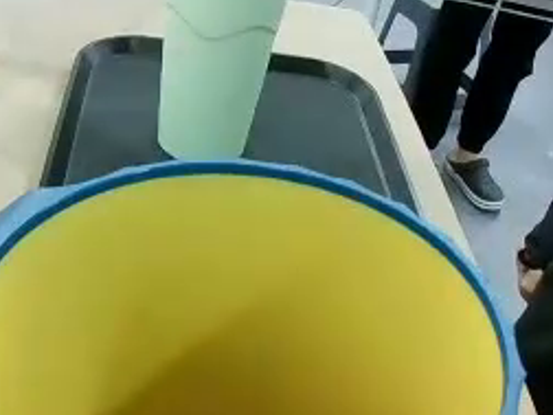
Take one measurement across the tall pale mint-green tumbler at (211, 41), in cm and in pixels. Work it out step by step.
Real size: about 7.1 cm
Edge pixels: (165, 38), (271, 45)
Size in pixels = sqrt((271 - 165)^2 + (45 - 38)^2) = 106 px
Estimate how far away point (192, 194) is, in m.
0.126
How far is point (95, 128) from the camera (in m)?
0.599
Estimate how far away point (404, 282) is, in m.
0.121
